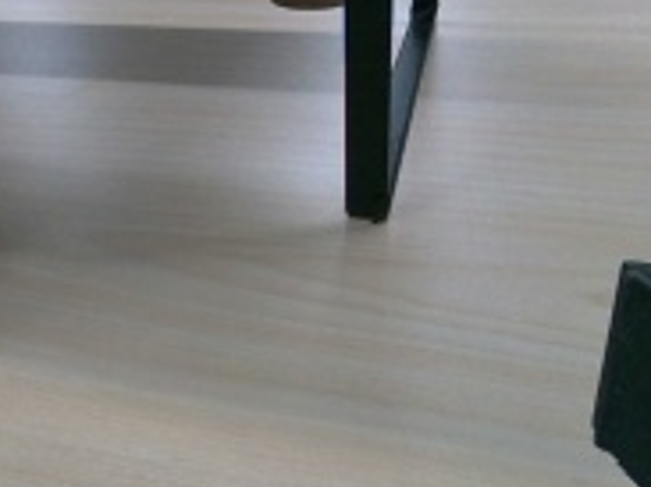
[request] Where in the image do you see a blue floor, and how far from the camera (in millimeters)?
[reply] I can't spot any blue floor.
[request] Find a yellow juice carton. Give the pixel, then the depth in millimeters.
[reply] I can't tell, because I don't see any yellow juice carton.
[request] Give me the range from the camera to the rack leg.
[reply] I'd say 272mm.
